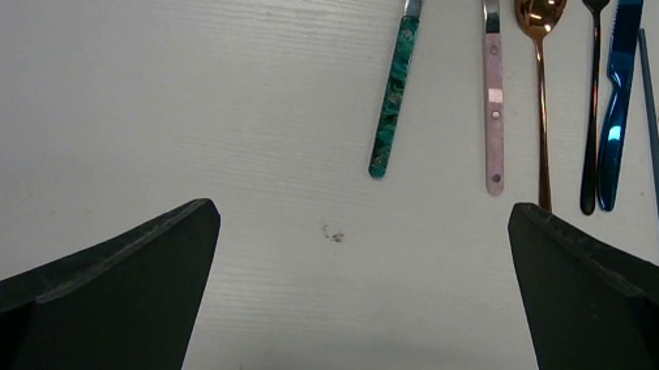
To get the blue knife near (621, 68) over to the teal-handled spoon near (413, 29), would it have to go right or left in the image?
=> Left.
In terms of the image's left and right, which way does the pink-handled fork near (492, 42) go to reach the blue knife near (621, 68)?
=> Right.
The black fork near (598, 55) doesn't move. Which way, right or left, does the pink-handled fork near (492, 42) need to travel in the image to reach it?
=> Right.
which way from the copper spoon near (538, 35) are the jaws in the image, right or left?
=> Left.
Is it true that advancing the gripper 40 centimetres would make its fingertips overshoot the pink-handled fork near (492, 42)? (Y/N)
=> Y.
